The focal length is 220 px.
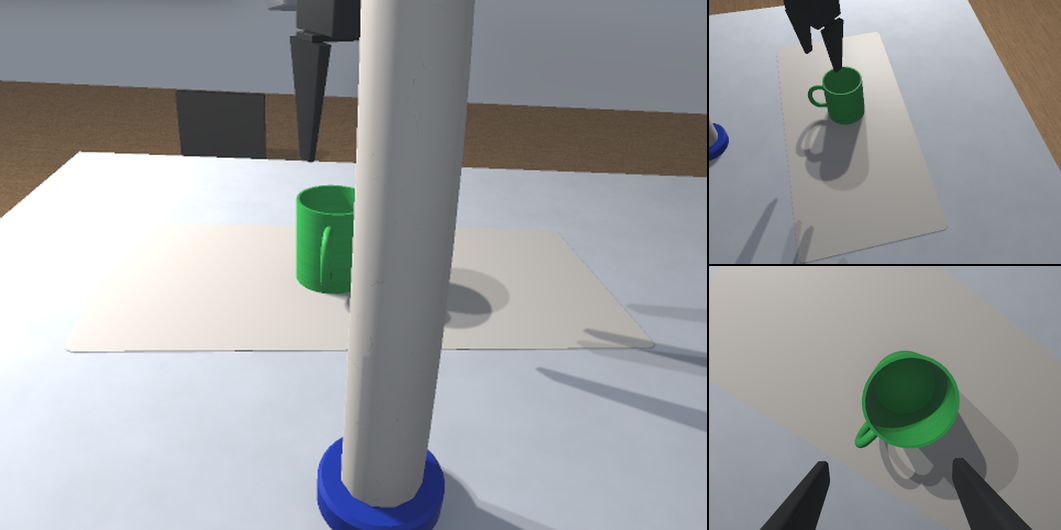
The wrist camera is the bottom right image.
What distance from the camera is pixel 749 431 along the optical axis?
306 millimetres

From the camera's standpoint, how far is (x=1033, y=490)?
0.31 metres

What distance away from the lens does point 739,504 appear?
33.5 cm

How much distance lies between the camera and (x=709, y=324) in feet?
0.90

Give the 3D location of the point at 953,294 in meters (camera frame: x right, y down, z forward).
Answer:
(0.079, -0.120, 0.257)

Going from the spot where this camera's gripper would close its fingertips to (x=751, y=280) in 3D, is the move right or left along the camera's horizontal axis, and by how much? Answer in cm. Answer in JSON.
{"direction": "left", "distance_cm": 16.0}

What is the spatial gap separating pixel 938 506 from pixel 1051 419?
7.63 inches

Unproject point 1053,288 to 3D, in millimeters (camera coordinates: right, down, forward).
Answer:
(192, -125, 253)

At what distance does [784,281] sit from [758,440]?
0.688 ft

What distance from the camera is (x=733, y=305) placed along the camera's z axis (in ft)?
0.88

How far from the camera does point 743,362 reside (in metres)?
0.28

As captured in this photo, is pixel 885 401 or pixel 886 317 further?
pixel 885 401

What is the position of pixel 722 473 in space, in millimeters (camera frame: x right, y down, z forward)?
(-236, 109, 323)

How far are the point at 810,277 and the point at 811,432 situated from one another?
0.635 feet

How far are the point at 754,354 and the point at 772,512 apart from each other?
0.24 m

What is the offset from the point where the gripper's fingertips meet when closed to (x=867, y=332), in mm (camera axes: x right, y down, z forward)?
(-24, -124, 134)

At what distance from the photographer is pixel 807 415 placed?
0.30 metres

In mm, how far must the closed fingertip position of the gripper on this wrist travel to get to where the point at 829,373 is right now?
181

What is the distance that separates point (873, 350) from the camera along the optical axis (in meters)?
0.28

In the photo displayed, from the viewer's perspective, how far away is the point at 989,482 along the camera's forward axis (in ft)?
1.03

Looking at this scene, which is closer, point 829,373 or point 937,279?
point 937,279

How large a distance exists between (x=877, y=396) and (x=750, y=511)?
26.8 centimetres

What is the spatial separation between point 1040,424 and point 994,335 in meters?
0.13
